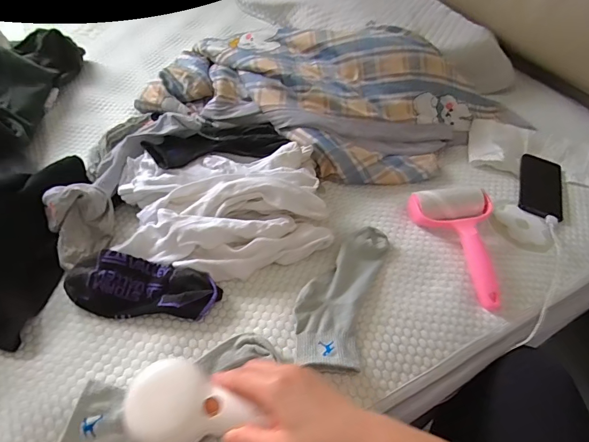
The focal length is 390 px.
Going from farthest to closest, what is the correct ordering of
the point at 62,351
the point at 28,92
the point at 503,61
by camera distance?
the point at 503,61 → the point at 28,92 → the point at 62,351

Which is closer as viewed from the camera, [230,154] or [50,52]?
[230,154]

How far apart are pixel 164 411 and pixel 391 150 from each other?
1.760 ft

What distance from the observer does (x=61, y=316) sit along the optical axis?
1.525 feet

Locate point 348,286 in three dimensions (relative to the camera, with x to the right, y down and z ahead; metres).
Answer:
(0.070, 0.084, 0.501)

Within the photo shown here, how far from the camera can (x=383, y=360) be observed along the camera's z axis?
1.493 feet

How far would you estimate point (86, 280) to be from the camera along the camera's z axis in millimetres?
462

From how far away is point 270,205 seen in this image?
0.531 metres

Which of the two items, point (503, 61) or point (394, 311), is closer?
point (394, 311)

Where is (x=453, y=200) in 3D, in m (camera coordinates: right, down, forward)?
(0.240, -0.031, 0.587)

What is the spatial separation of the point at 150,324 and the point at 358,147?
422mm

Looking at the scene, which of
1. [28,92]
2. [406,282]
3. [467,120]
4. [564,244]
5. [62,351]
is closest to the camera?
[62,351]

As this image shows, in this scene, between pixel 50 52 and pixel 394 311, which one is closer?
pixel 394 311

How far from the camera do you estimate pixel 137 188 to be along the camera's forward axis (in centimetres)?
55.3

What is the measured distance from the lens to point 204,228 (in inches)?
19.64

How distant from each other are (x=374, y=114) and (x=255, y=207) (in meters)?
0.295

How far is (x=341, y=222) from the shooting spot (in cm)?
59.4

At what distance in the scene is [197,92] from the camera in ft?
2.481

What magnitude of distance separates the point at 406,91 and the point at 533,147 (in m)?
0.287

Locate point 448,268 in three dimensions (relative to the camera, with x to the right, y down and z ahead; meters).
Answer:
(0.216, 0.067, 0.547)

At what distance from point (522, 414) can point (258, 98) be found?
23.90 inches

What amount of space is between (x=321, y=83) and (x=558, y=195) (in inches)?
17.92

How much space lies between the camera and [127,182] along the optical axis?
58.3 centimetres
